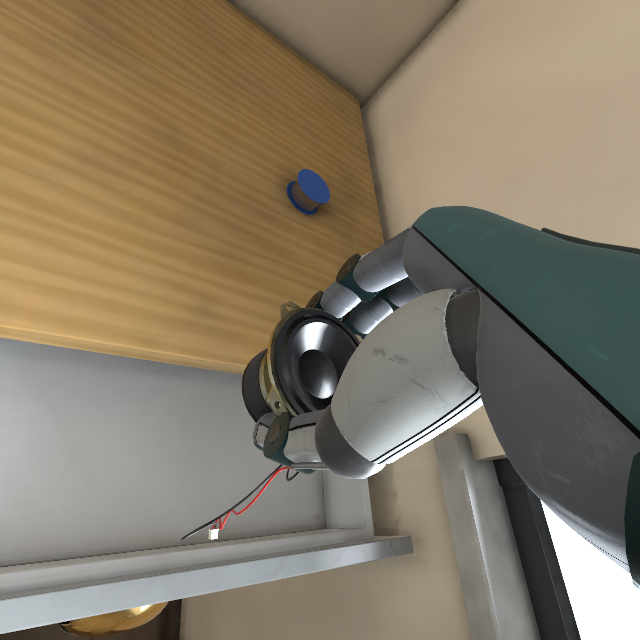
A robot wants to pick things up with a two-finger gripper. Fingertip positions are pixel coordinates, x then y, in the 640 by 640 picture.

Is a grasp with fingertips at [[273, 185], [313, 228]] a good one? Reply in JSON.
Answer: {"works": false, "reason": "slips"}

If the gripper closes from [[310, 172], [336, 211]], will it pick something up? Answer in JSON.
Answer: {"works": false, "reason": "misses"}

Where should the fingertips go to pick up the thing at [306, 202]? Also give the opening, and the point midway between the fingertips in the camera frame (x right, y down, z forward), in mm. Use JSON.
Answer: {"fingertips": [[285, 174], [324, 215]], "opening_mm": 74, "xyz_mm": [-20, -171, 536]}

